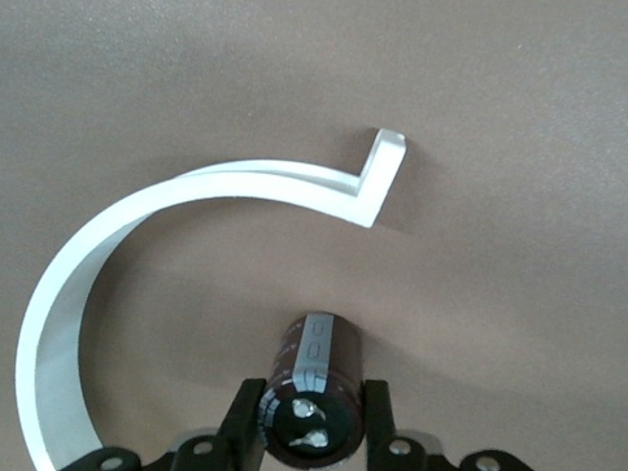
Say which is nearer to the lens: the spot at pixel (x=580, y=65) or the spot at pixel (x=96, y=350).
[A] the spot at pixel (x=580, y=65) [B] the spot at pixel (x=96, y=350)
A
Say which is nearer to the lens: the capacitor located at (x=313, y=392) or the spot at pixel (x=197, y=369).
[A] the spot at pixel (x=197, y=369) [B] the capacitor located at (x=313, y=392)
B
Give the depth of the white curved clip located at (x=191, y=188) relative to the camera.
[A] 37.0 centimetres [B] 23.2 centimetres [C] 14.5 centimetres [D] 9.1 centimetres
C
what depth is the spot at pixel (x=318, y=65) at
[A] 58.5 centimetres [B] 15.5 centimetres [C] 30.1 centimetres
B
